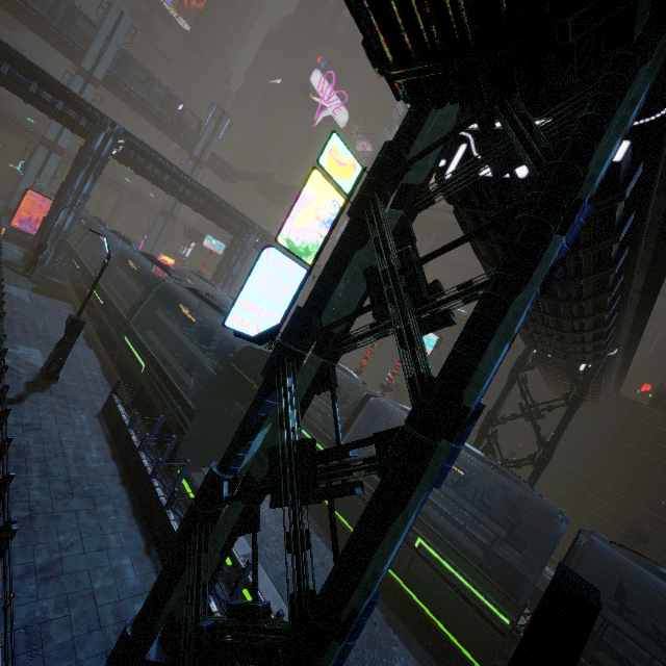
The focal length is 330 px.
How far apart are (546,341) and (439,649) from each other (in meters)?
11.4

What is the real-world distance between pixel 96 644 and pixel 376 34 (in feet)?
33.6

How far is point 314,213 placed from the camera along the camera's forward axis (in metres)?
4.94

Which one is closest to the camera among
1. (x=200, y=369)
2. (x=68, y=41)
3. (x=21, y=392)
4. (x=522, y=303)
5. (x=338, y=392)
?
(x=522, y=303)

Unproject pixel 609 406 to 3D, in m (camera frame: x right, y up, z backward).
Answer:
(19.55, -5.19, -23.56)

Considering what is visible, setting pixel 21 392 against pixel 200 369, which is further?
pixel 200 369

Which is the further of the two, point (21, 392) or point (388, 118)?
point (388, 118)

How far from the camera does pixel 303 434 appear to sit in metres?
16.3

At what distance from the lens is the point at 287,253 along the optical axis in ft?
122

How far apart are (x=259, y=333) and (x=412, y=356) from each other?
7.63ft

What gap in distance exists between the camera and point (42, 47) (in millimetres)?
78562

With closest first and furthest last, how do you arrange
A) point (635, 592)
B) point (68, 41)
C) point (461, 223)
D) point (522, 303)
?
point (522, 303) → point (461, 223) → point (635, 592) → point (68, 41)

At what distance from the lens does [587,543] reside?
2220cm

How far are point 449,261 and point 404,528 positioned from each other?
158 feet

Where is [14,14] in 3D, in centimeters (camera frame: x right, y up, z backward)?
(-3466, 3466, -3619)

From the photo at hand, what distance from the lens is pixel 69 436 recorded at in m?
10.0

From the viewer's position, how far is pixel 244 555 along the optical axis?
962cm

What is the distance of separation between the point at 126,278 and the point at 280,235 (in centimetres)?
1794

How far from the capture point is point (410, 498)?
3959mm

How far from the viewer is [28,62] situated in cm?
2056

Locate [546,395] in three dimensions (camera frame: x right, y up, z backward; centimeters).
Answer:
(1661, -489, -2586)

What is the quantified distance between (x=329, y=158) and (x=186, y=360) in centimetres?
1343

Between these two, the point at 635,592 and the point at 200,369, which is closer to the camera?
the point at 200,369
